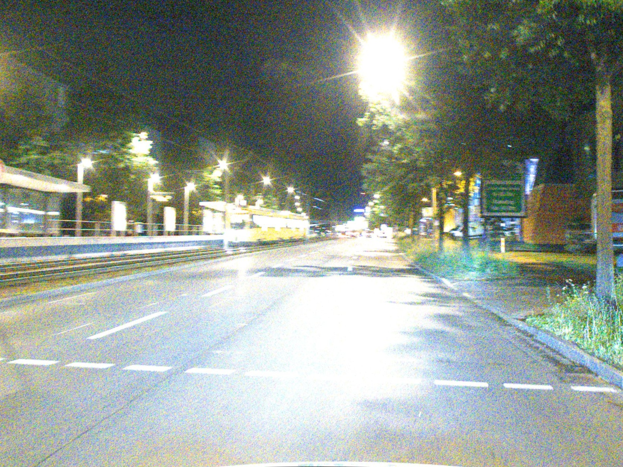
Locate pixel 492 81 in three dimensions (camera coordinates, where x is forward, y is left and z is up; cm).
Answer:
(1359, -392, 314)

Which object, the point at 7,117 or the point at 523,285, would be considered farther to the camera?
the point at 7,117

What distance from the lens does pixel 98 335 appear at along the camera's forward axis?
9275mm

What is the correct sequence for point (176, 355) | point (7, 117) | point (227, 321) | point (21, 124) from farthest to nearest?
point (7, 117)
point (21, 124)
point (227, 321)
point (176, 355)

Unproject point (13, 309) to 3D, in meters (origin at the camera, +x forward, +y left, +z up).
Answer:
(11.65, 5.51, -1.35)

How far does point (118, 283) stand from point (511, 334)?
11080 mm

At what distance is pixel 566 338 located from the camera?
8.93 metres

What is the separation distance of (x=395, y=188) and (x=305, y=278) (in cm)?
3358

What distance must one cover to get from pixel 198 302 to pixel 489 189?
45.5 m

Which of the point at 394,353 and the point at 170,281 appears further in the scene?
the point at 170,281

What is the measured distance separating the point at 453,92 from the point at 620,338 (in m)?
16.8

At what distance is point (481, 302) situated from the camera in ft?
49.0

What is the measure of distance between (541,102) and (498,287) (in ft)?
21.1

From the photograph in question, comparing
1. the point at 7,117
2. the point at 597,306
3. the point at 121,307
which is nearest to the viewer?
the point at 597,306

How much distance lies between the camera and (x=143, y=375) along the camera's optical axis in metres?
6.77

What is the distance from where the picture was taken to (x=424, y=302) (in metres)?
14.7

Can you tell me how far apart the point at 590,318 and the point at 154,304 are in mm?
8222

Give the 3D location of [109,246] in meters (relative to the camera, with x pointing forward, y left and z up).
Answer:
(37.31, 11.95, -0.76)

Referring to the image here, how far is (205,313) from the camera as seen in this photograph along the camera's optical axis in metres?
11.7

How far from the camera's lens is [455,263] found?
25018 mm

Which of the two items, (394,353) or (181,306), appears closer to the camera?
(394,353)

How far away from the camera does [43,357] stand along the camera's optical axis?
7.54m

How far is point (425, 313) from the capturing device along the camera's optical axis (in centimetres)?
1274
